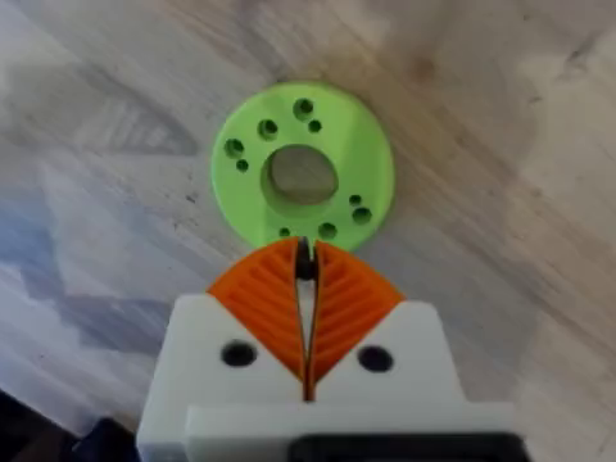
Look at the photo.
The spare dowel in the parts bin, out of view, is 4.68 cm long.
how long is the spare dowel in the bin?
The spare dowel is 4.68 cm long.
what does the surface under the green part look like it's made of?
wood
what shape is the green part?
round, with a hole in the middle
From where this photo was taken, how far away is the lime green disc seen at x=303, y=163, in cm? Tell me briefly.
Maybe 24.0 cm.
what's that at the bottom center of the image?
gripper with orange ribbed fingers
